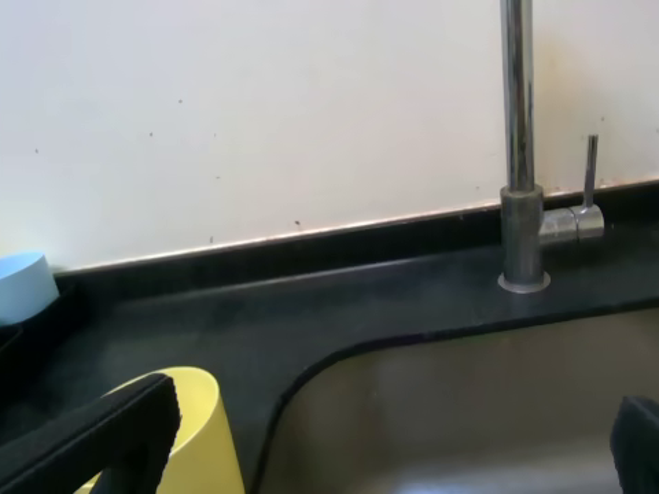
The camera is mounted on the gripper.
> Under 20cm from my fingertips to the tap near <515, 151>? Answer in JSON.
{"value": false}
